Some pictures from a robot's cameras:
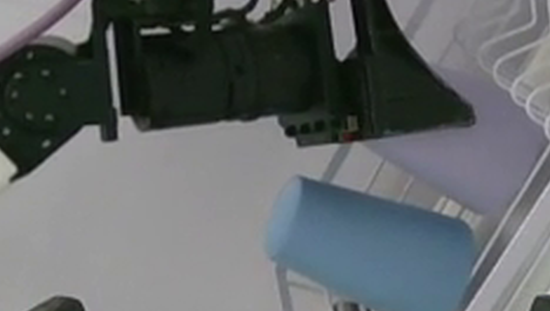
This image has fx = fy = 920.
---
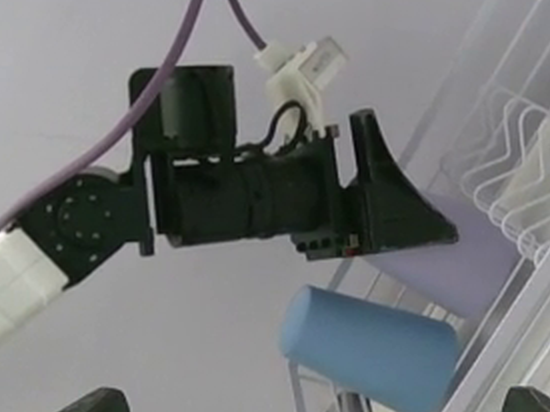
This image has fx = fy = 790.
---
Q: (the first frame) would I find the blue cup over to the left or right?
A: Right.
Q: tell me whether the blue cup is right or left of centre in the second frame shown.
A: Right.
